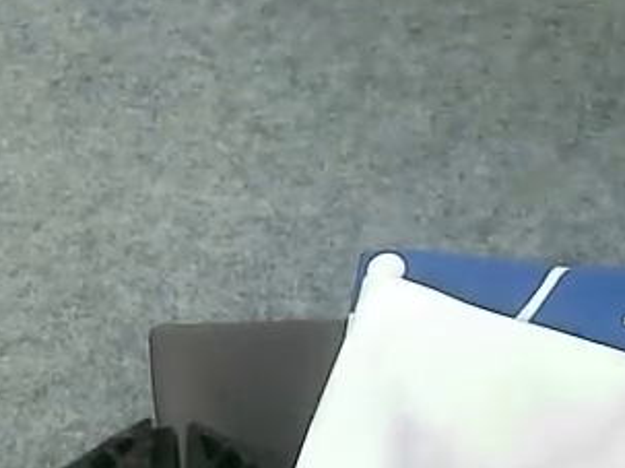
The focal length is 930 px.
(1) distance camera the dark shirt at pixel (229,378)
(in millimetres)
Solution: 270 millimetres
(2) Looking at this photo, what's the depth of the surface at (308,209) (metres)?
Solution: 0.335 metres
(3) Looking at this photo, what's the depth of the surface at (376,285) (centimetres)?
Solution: 24.4 centimetres
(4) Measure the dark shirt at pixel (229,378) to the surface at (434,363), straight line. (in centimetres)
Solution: 6.7 centimetres
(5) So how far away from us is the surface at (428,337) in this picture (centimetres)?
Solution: 23.4 centimetres
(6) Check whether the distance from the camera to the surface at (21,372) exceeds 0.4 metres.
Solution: no
